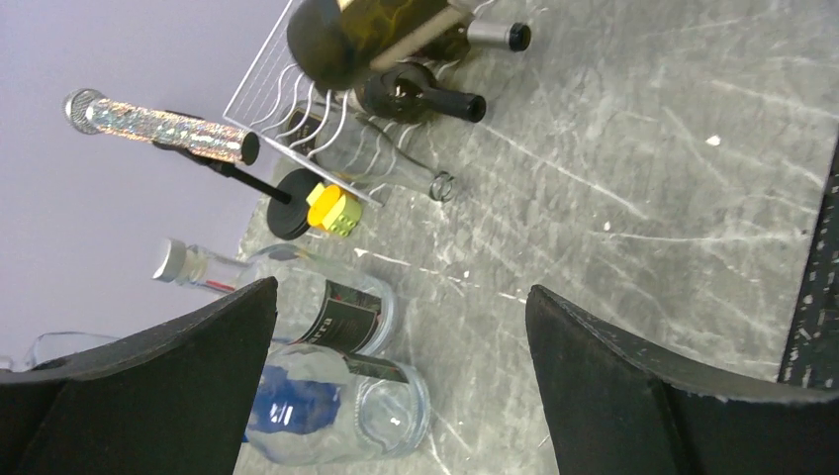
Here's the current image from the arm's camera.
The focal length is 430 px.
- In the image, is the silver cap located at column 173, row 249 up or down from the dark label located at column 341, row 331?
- up
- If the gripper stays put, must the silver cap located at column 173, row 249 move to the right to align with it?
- yes
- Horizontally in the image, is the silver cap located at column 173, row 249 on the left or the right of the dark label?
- left
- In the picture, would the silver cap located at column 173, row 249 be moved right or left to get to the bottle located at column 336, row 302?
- right
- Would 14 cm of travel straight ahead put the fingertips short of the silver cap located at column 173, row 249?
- no
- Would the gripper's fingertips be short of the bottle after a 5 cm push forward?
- yes
